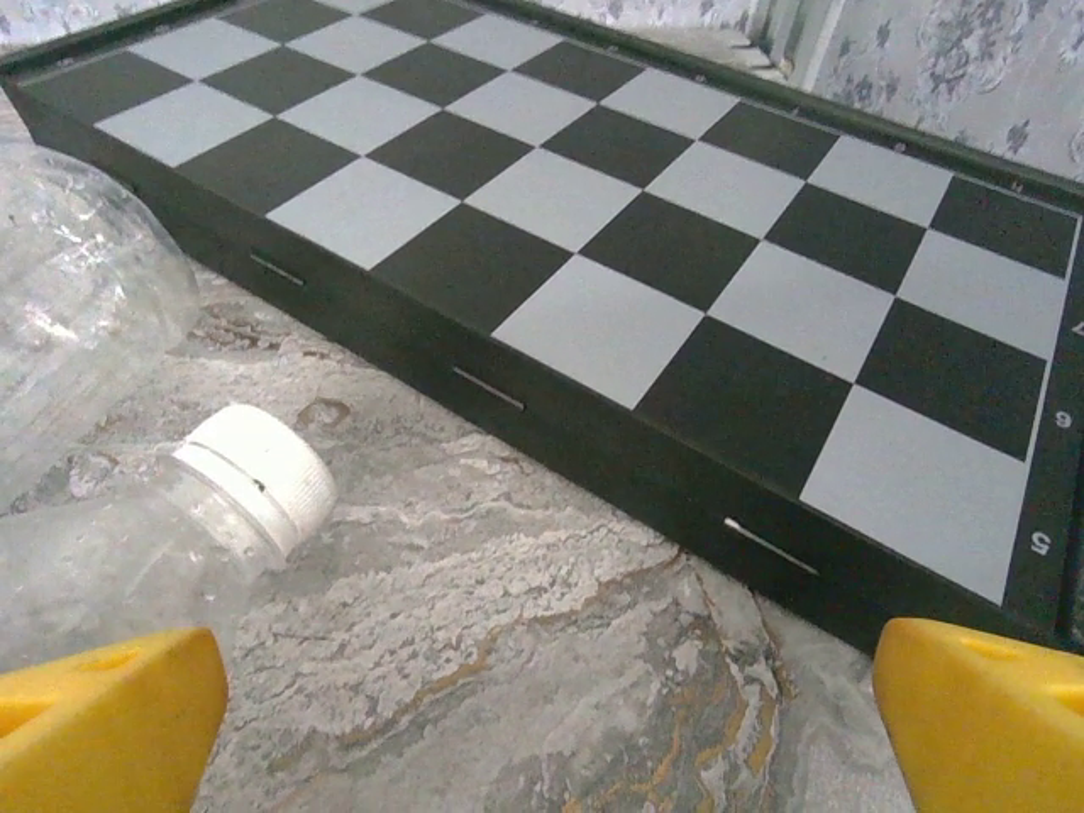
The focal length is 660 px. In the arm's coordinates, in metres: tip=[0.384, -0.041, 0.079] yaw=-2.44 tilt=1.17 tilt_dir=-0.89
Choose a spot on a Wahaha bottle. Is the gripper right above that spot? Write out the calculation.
Wahaha bottle: pixel (239, 470)
Where the gripper would land: (536, 768)
Error right in the image ≈ -0.060 m
Error up in the image ≈ 0.042 m
Image right, in the arm's axes = (cos(yaw), sin(yaw)) = (cos(-2.44), sin(-2.44)) = (-0.764, -0.645)
Image up, in the arm's axes = (-sin(yaw), cos(yaw)) = (0.645, -0.764)
Move = error right · image right + error up · image up = -0.060 · (-0.764, -0.645) + 0.042 · (0.645, -0.764) = (0.073, 0.007) m
New position = tip + move = (0.384, -0.041) + (0.073, 0.007) = (0.457, -0.034) m
Length of the move = √(0.073² + 0.007²) = 0.073 m
Lined up (within 0.02 m)? 0.073 ≥ 0.02, so no
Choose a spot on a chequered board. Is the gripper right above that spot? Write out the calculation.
Chequered board: pixel (825, 309)
Where the gripper would land: (536, 768)
Error right in the image ≈ 0.075 m
Error up in the image ≈ 0.100 m
Image right, in the arm's axes = (cos(yaw), sin(yaw)) = (cos(-2.44), sin(-2.44)) = (-0.764, -0.645)
Image up, in the arm's axes = (-sin(yaw), cos(yaw)) = (0.645, -0.764)
Move = error right · image right + error up · image up = 0.075 · (-0.764, -0.645) + 0.100 · (0.645, -0.764) = (0.007, -0.125) m
New position = tip + move = (0.384, -0.041) + (0.007, -0.125) = (0.391, -0.166) m
Length of the move = √(0.007² + (-0.125)²) = 0.125 m
Lined up (within 0.02 m)? 0.125 ≥ 0.02, so no
